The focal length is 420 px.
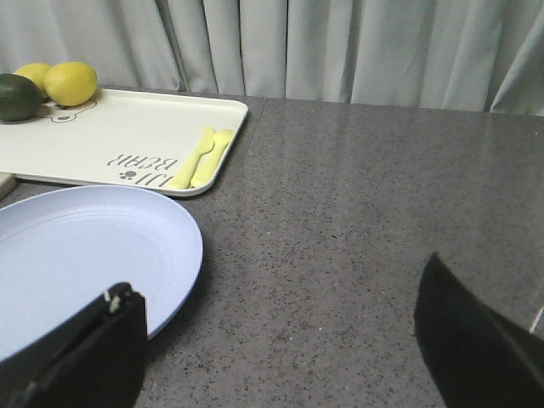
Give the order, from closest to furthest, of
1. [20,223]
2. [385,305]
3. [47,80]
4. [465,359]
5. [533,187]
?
1. [465,359]
2. [385,305]
3. [20,223]
4. [533,187]
5. [47,80]

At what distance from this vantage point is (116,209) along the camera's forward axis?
437 mm

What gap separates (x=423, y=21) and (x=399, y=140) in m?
0.188

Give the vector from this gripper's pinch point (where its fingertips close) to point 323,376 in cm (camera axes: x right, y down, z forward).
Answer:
(3.6, 9.9, 18.5)

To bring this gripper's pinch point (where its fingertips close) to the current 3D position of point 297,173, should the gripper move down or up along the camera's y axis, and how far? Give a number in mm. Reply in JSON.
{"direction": "up", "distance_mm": 57}

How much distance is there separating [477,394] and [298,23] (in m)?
0.646

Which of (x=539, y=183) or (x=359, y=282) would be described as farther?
(x=539, y=183)

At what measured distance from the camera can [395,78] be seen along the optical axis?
2.242ft

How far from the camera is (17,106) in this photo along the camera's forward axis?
0.600 metres

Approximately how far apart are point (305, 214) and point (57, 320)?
0.829 feet

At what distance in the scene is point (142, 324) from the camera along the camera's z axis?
115mm

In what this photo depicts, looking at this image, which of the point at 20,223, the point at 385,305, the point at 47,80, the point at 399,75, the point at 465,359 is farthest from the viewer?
the point at 399,75

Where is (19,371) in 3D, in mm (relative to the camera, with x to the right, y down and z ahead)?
(-44, 31, 73)

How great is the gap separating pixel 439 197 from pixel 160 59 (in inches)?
20.12

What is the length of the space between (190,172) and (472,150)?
0.383m

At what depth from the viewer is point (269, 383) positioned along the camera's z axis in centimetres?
29.7

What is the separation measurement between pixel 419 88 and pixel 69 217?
55.5 centimetres

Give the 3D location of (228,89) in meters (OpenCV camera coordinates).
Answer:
(-0.073, -0.185, 0.740)

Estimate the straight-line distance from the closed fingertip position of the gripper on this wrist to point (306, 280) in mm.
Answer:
266

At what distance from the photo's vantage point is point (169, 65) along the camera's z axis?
72.4 cm

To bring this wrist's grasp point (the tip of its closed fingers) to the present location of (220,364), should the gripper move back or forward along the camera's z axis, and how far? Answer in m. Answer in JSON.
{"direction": "forward", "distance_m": 0.192}

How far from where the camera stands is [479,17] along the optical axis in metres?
0.608

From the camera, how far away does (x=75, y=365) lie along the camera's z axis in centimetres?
8.1

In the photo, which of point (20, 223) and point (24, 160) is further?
point (24, 160)

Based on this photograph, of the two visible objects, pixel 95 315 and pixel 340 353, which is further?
pixel 340 353

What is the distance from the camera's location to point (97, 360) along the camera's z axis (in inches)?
3.55

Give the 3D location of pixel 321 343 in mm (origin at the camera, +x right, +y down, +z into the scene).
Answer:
(40, 115, 323)
